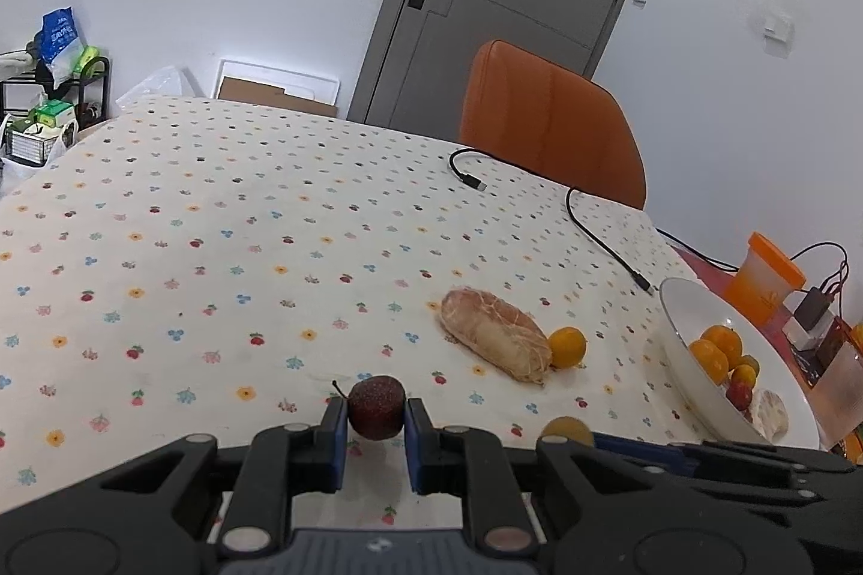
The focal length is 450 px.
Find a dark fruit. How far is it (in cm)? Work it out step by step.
Location: (377, 399)
Edge pixels: (376, 376), (376, 440)
Size in the image = 440 - 376 = 64 px
Physical size ≈ 2.2 cm
Distance = focal length · physical size / size in the image = 450 · 2.2 / 64 = 15.5 cm
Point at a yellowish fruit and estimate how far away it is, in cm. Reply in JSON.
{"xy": [568, 345], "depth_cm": 24.2}
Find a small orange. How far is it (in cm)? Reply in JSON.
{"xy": [724, 337], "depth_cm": 28.6}
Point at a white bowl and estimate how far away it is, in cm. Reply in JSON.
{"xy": [691, 307], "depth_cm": 33.5}
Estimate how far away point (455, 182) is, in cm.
43.1
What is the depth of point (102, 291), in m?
0.189
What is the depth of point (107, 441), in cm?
13.7
